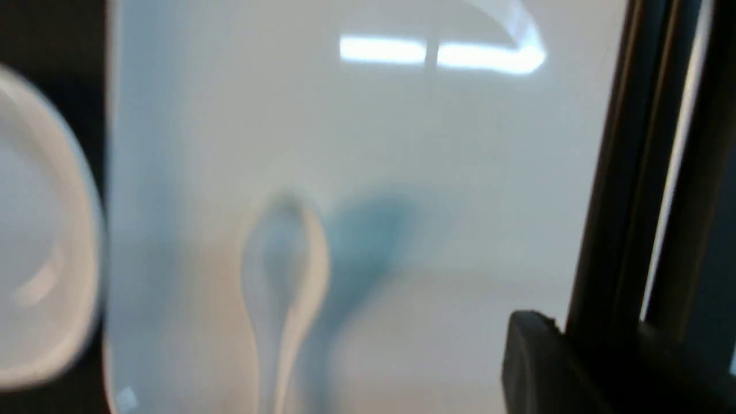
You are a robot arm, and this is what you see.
depth reading for the spot at 126,301:
24 cm.
the spot at 23,257 depth (from camera):
23 cm.
the spot at 598,70 distance from the spot at 526,25:
4 cm.
real distance the spot at 341,206 to the spot at 23,257:
14 cm.
the spot at 341,206 camera distance:
23 cm.
distance the spot at 123,135 to the spot at 126,301:
7 cm.
depth reading for the spot at 526,25:
21 cm.
